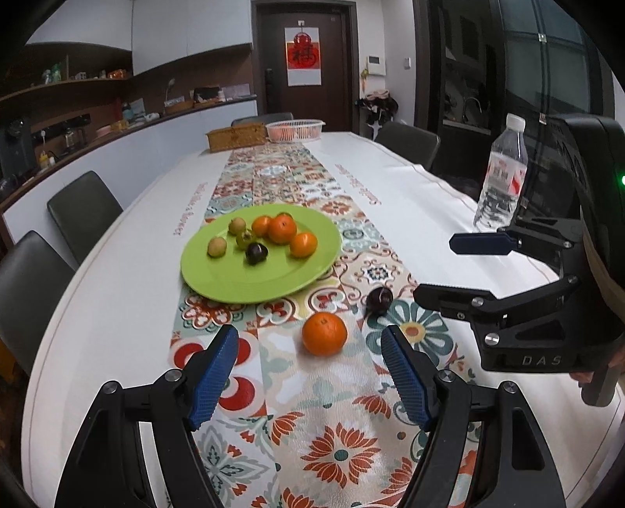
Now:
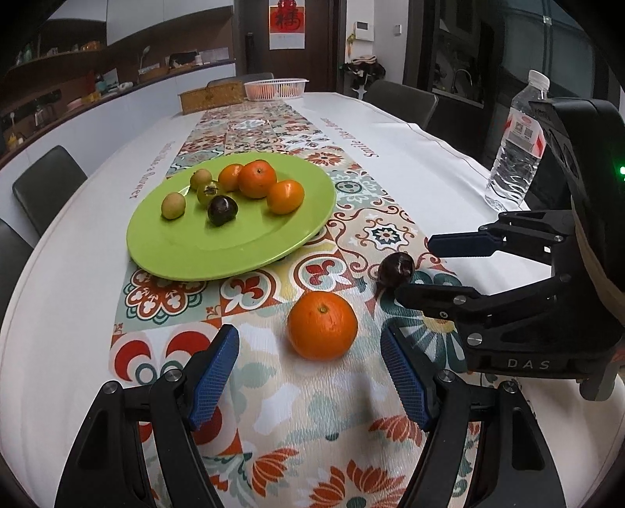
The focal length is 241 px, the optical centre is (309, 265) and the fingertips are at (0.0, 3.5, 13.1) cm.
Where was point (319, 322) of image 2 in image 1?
[321, 330]
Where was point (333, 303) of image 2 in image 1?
[331, 318]
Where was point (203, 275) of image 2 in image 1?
[243, 300]
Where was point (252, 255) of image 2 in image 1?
[279, 287]
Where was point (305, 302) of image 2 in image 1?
[313, 318]
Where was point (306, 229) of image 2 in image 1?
[318, 268]
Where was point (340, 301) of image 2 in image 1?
[337, 318]
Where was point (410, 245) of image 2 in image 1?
[395, 280]
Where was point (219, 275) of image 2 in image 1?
[255, 300]
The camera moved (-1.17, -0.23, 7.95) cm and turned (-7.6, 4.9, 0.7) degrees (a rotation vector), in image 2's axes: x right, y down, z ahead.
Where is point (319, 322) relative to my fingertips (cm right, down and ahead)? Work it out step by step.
Match in image 1: (321, 330)
Lens distortion: small
With the camera's turn undone = (321, 330) rotated by (7.6, -4.9, -0.7) degrees = (301, 297)
Disparity in y = 297 - 322 = -25 px
Pixels from centre = 297 - 265 = 32 px
Depth = (focal length * move down - pixels from centre * move ahead) / disparity = (241 * (-0.23) - 32 * 7.95) / (-25) = (-55.43 - 254.4) / (-25) = -309.83 / (-25) = 12.4 cm
Right of the camera = (x - centre x) * depth / focal length = (319 - 309) * 12.4 / 241 = 0.5 cm
Down from the camera = (y - centre y) * depth / focal length = (322 - 265) * 12.4 / 241 = 2.9 cm
Offset = (right, down, depth) - fingertips = (0.5, 2.9, 12.4) - (0.0, 3.5, 13.1) = (0.5, -0.6, -0.7) cm
Between the fingers? yes
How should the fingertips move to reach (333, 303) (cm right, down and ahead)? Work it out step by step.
Match in image 1: (331, 318)
Lens distortion: small
With the camera's turn undone = (331, 318) rotated by (7.6, -4.9, -0.7) degrees = (311, 285)
Disparity in x = 311 - 333 = -22 px
Pixels from centre = 311 - 309 = 2 px
Depth = (focal length * move right - pixels from centre * move ahead) / disparity = (241 * (-1.17) - 2 * 7.95) / (-22) = (-281.97 - 15.9) / (-22) = -297.87 / (-22) = 13.5 cm
Right of the camera = (x - centre x) * depth / focal length = (333 - 309) * 13.5 / 241 = 1.3 cm
Down from the camera = (y - centre y) * depth / focal length = (303 - 265) * 13.5 / 241 = 2.1 cm
Offset = (right, down, depth) - fingertips = (1.3, 2.1, 13.5) - (0.0, 3.5, 13.1) = (1.3, -1.4, 0.4) cm
Between the fingers? maybe
